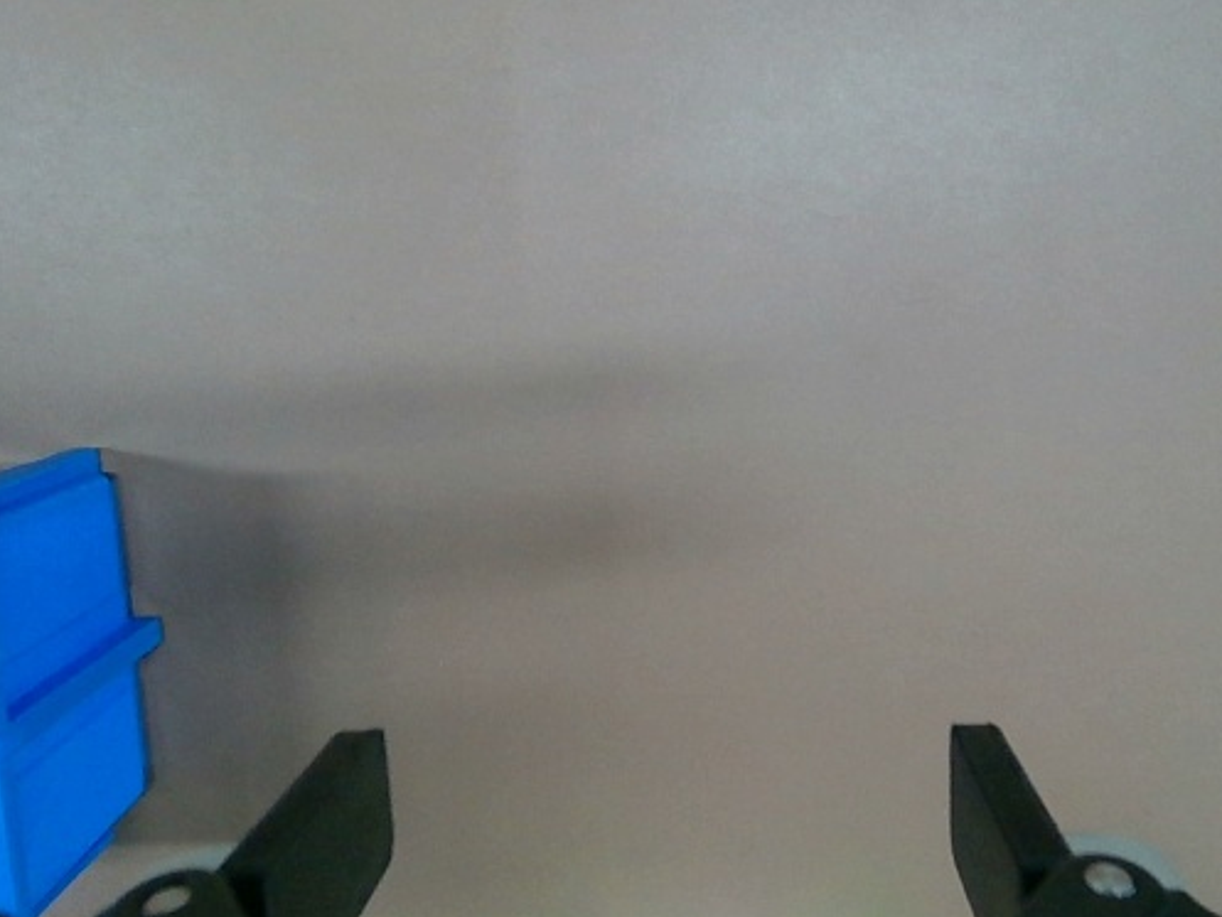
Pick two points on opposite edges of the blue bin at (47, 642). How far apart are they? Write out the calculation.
Physical size: about 25.3 cm
Edges: (51, 458), (51, 901)
Apparent size = 901 - 458 = 443 px
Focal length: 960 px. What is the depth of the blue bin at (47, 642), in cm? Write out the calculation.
Distance from the camera = focal length * physical size / apparent size = 960 * 25.3 / 443 = 54.8 cm
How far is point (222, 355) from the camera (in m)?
0.60
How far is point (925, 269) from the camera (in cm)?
59.5
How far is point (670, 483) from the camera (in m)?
0.62
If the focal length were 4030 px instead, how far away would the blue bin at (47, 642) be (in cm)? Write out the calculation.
Distance from the camera = focal length * physical size / apparent size = 4030 * 25.3 / 443 = 230.2 cm
